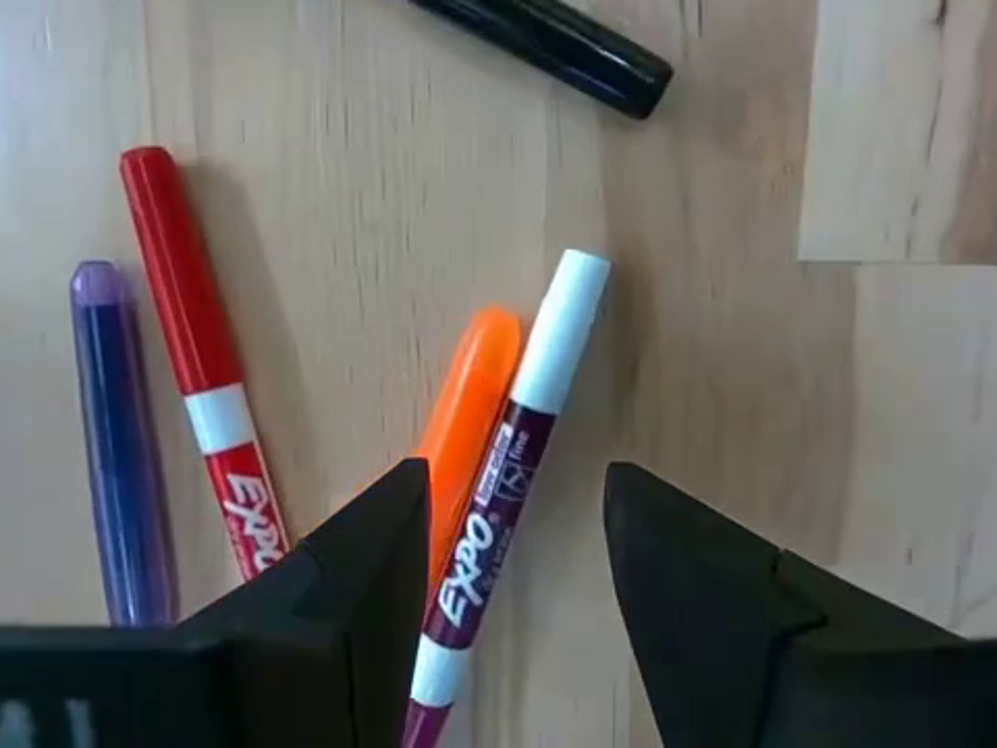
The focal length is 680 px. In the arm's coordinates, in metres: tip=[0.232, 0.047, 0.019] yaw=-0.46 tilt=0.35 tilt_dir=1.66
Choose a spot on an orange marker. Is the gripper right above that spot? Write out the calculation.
Orange marker: pixel (455, 439)
Where the gripper would land: (537, 484)
Gap right in the picture ~ -0.015 m
Gap up in the picture ~ 0.008 m
Picture right, in the arm's axes = (cos(yaw), sin(yaw)) = (cos(-0.46), sin(-0.46)) = (0.896, -0.444)
Picture up, in the arm's axes = (-sin(yaw), cos(yaw)) = (0.444, 0.896)
Move = gap right * picture right + gap up * picture up = -0.015 * (0.896, -0.444) + 0.008 * (0.444, 0.896) = (-0.010, 0.014) m
Goal = tip + move = (0.232, 0.047) + (-0.010, 0.014) = (0.222, 0.061) m
Distance to move = sqrt((-0.010)**2 + 0.014**2) = 0.017 m
Lined up (within 0.02 m)? 0.017 < 0.02, so yes
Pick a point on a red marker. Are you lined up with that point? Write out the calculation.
Red marker: pixel (206, 364)
Where the gripper would land: (537, 484)
Gap right in the picture ~ -0.063 m
Gap up in the picture ~ 0.021 m
Picture right, in the arm's axes = (cos(yaw), sin(yaw)) = (cos(-0.46), sin(-0.46)) = (0.896, -0.444)
Picture up, in the arm's axes = (-sin(yaw), cos(yaw)) = (0.444, 0.896)
Move = gap right * picture right + gap up * picture up = -0.063 * (0.896, -0.444) + 0.021 * (0.444, 0.896) = (-0.047, 0.047) m
Goal = tip + move = (0.232, 0.047) + (-0.047, 0.047) = (0.185, 0.094) m
Distance to move = sqrt((-0.047)**2 + 0.047**2) = 0.066 m
Lined up (within 0.02 m)? 0.066 >= 0.02, so no
